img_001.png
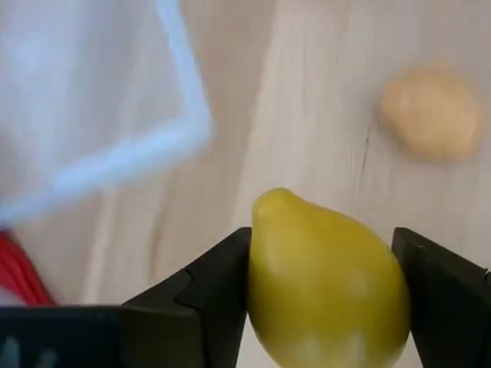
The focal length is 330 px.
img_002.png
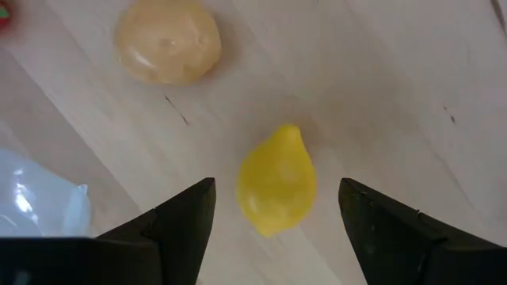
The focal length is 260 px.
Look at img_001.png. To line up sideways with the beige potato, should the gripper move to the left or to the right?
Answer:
right
